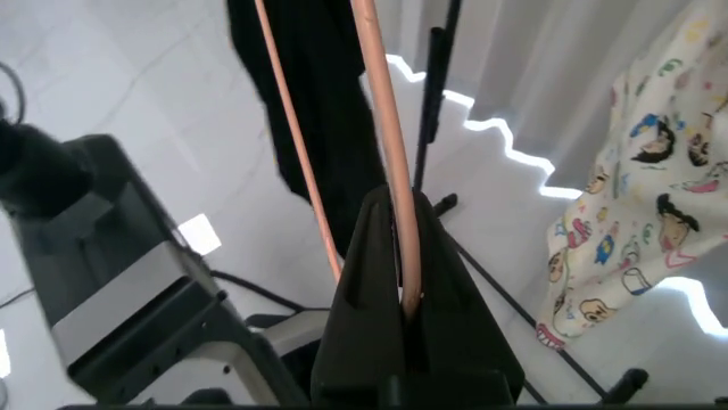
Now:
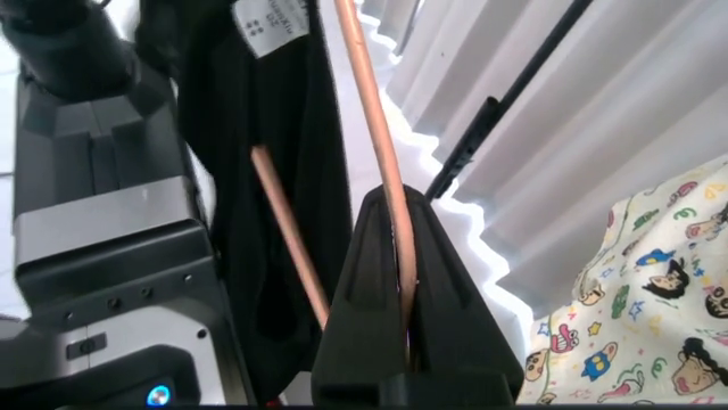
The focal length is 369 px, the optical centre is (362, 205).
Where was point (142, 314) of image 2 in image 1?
[176, 370]
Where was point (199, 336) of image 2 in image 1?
[225, 372]
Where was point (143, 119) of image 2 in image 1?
[114, 204]
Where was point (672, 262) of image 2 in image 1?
[659, 123]
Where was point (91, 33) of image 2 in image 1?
[36, 154]
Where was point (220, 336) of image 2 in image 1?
[242, 365]
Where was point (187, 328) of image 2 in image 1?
[213, 369]
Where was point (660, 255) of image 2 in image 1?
[652, 120]
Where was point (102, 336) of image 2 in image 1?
[151, 400]
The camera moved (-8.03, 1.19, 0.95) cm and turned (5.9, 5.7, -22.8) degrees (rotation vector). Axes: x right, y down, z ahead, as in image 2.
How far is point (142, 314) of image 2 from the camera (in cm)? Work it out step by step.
In image 1: (176, 370)
Lens distortion: small
Without the rotation = (176, 370) rotated by (-5.9, -5.7, 22.8) degrees = (54, 325)
Disparity in x = 54 - 142 = -88 px
Pixels from centre = 54 - 362 = -308 px
Depth = (focal length * move right - pixels from centre * move ahead) / disparity = (369 * (-8.03) - (-308) * 0.95) / (-88) = (-2963.07 - (-292.6)) / (-88) = -2670.47 / (-88) = 30.3 cm
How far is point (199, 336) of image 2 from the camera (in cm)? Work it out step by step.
In image 1: (225, 372)
Lens distortion: small
Without the rotation = (225, 372) rotated by (-5.9, -5.7, 22.8) degrees = (106, 347)
Disparity in x = 106 - 199 = -93 px
Pixels from centre = 106 - 362 = -256 px
Depth = (focal length * move right - pixels from centre * move ahead) / disparity = (369 * (-8.03) - (-256) * 0.95) / (-93) = (-2963.07 - (-243.2)) / (-93) = -2719.87 / (-93) = 29.2 cm
